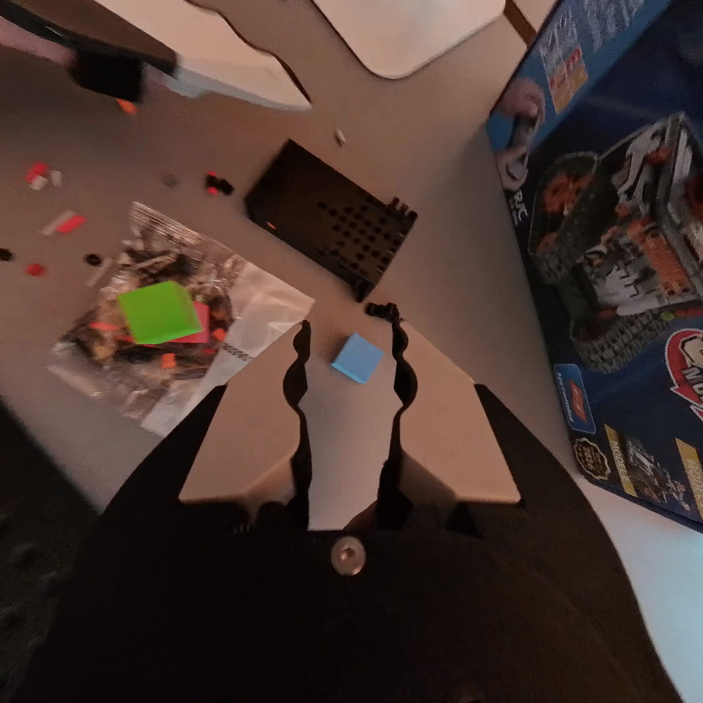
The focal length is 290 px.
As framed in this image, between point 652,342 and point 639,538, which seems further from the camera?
point 639,538

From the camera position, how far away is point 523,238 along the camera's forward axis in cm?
24.4

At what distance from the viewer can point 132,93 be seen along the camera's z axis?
0.132 meters

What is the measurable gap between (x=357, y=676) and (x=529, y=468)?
5.2 cm

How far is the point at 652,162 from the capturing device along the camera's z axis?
0.481 ft

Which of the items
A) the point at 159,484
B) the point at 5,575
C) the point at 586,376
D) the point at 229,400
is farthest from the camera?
the point at 586,376

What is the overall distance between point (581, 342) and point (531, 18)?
1.035 feet

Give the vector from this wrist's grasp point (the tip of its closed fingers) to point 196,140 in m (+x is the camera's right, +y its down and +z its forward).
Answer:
(-0.114, -0.140, 0.064)

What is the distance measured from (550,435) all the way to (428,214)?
0.680ft

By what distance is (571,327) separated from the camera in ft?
0.704

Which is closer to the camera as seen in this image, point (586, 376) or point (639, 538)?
point (586, 376)

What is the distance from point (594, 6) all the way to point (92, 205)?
0.320 m

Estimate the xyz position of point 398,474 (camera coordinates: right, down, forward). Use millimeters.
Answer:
(12, 31, 76)

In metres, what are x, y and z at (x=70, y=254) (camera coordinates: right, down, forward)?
(-0.186, -0.064, 0.195)

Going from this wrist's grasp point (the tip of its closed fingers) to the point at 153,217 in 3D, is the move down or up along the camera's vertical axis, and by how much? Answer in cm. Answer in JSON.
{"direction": "up", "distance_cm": 7.6}

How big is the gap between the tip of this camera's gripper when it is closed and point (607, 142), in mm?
176

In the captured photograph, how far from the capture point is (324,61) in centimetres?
23.9

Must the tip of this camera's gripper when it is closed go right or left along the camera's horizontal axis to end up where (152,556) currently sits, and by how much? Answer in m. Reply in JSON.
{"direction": "left", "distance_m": 0.036}

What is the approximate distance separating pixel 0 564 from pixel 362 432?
0.211m

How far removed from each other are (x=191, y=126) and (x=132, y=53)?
12.4 cm

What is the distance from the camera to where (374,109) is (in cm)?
24.3

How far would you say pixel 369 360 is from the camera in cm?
19.8

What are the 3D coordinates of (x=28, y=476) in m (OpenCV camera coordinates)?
(-0.185, 0.072, 0.169)

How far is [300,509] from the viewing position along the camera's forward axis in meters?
0.203

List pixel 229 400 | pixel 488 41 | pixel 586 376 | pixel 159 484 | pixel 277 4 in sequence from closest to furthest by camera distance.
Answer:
pixel 159 484 → pixel 229 400 → pixel 586 376 → pixel 277 4 → pixel 488 41

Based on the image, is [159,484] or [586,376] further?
[586,376]

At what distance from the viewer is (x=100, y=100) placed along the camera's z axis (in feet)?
0.680
